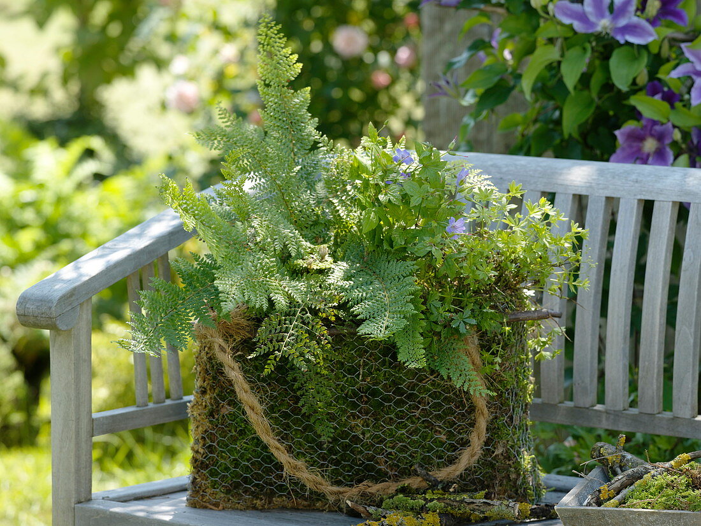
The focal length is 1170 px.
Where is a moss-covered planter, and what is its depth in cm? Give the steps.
Position in the image: (359, 425)
Opposite edges: (194, 436), (527, 416)
Span in pixels = sqrt((527 - 194)^2 + (436 - 416)^2) = 334 px
Physical span ≈ 39.5 cm
Distance = focal length * physical span / span in pixels = 1170 * 39.5 / 334 = 138.4 cm
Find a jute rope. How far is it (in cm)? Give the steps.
Position in the image: (315, 474)
Opposite edges: (199, 339), (478, 457)
Span in pixels = sqrt((478 - 199)^2 + (457 - 339)^2) = 303 px
Physical span ≈ 35.4 cm
Distance = focal length * physical span / span in pixels = 1170 * 35.4 / 303 = 136.7 cm
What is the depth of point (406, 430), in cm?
137.6
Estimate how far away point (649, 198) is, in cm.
153.9
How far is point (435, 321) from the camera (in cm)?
134.8
